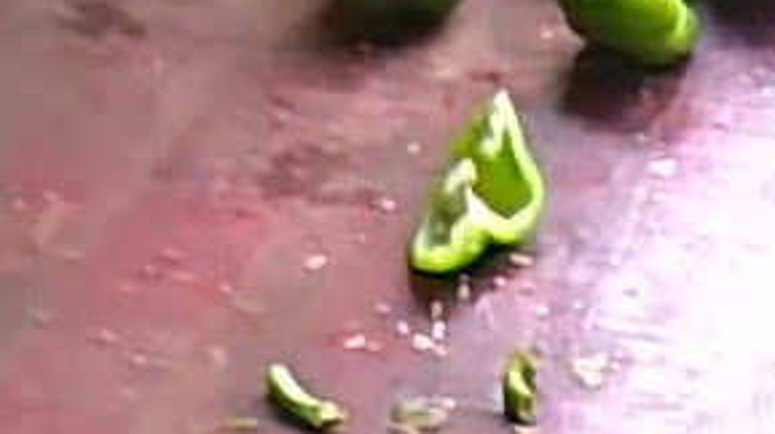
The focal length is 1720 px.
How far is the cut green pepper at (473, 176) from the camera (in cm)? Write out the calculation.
Edges: (509, 94), (418, 274)
True size ≈ 9.1 cm
Apparent size = √((509 - 418)² + (274 - 94)²) = 202 px
Distance = focal length × true size / apparent size = 1720 × 9.1 / 202 = 77.5 cm
